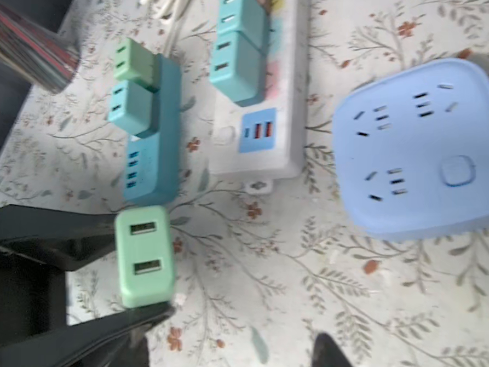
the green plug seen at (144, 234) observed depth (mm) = 177
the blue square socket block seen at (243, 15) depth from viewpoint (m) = 0.294
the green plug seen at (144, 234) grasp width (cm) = 2.5
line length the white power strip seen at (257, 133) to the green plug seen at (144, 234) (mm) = 147
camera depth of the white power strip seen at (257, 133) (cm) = 30.1
